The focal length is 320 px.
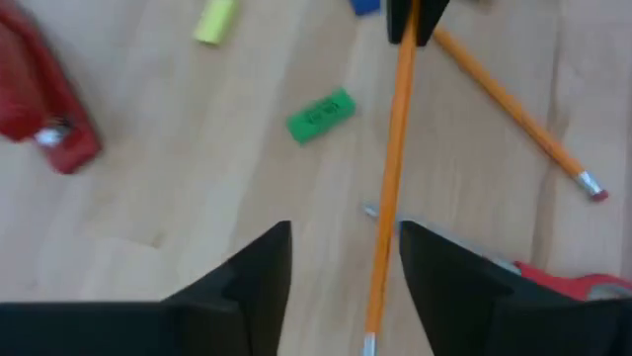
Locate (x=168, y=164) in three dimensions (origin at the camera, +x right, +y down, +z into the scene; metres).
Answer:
(-0.112, -0.012, 0.238)

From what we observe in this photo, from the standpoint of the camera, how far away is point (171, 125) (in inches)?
9.72

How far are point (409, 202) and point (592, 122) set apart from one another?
0.428ft

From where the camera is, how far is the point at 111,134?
0.826 feet

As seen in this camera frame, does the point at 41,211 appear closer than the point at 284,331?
No

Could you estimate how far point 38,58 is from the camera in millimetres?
255

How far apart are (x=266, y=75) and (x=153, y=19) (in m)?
0.124

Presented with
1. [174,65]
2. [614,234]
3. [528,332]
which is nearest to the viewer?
[528,332]

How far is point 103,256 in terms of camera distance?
226mm

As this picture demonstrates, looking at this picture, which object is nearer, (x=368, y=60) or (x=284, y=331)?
(x=284, y=331)

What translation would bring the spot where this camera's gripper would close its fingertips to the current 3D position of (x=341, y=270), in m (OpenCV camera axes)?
(0.004, 0.038, 0.093)

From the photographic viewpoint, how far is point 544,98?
21.5 cm

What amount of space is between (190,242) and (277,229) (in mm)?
146

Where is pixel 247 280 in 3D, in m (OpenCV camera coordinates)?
(-0.015, 0.021, 0.066)

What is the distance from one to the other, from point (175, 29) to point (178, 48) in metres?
0.021

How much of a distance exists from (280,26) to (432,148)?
0.508ft

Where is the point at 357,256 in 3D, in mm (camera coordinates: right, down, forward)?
(25, 48, 204)

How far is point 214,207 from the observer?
0.225 metres

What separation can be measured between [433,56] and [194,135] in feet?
0.615

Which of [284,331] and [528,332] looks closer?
[528,332]

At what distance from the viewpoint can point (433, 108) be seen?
223 millimetres

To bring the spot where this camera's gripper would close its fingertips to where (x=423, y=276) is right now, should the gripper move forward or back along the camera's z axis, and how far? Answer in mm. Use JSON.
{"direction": "back", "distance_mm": 22}

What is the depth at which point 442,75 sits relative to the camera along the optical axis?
22.9 cm

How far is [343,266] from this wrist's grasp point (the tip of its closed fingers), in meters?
0.100

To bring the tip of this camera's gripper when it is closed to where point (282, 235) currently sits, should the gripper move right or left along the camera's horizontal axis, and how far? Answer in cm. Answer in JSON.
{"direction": "left", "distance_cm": 2.0}

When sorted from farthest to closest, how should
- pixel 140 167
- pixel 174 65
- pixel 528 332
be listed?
pixel 174 65 > pixel 140 167 > pixel 528 332

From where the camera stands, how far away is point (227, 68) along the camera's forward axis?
0.832 feet
